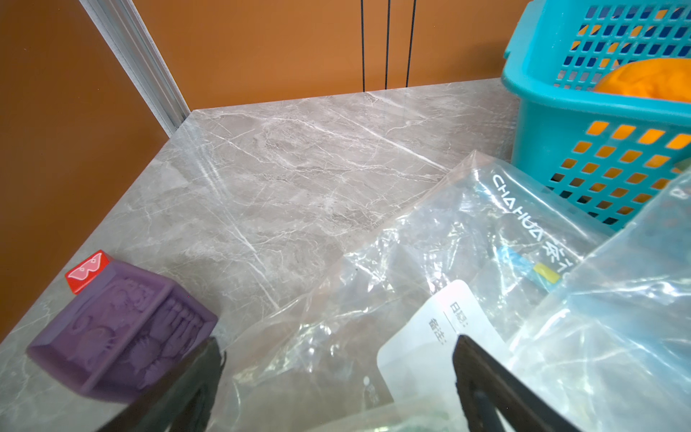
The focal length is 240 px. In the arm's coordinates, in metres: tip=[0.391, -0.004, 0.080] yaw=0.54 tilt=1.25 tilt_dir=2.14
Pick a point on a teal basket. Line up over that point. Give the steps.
Teal basket: at (601, 146)
Going straight down, the gripper lands at: (348, 387)
Gap right in the picture: about 0.155 m
Gap up in the picture: about 0.091 m
Picture right, in the arm's axes = (cos(yaw), sin(yaw)) = (cos(0.54), sin(0.54)) = (0.858, 0.514)
Picture up, in the arm's axes = (-sin(yaw), cos(yaw)) = (-0.514, 0.858)
Move = gap right * picture right + gap up * picture up = 0.155 * (0.858, 0.514) + 0.091 * (-0.514, 0.858) = (0.086, 0.158) m
Target = tip + move = (0.391, -0.004) + (0.086, 0.158) = (0.477, 0.154) m
Length of the move = sqrt(0.086^2 + 0.158^2) = 0.180 m
Lined up already (within 0.02 m)? 0.180 >= 0.02, so no
